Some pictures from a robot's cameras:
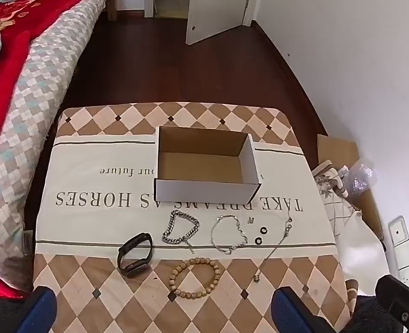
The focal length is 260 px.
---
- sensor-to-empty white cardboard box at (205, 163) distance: 53.1 centimetres
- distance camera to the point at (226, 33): 197.8 centimetres
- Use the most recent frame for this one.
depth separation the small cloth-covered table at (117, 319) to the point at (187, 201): 14.1 centimetres
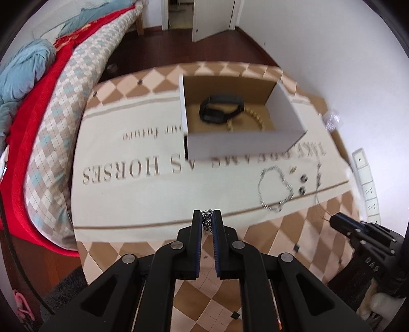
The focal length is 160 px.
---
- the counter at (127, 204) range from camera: 20.5 centimetres
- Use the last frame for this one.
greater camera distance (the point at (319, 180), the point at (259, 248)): The point at (319, 180)
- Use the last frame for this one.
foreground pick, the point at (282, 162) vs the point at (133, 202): The point at (133, 202)
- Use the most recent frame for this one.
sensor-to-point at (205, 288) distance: 17.5 centimetres
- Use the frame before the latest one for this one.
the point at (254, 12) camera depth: 206.1 centimetres
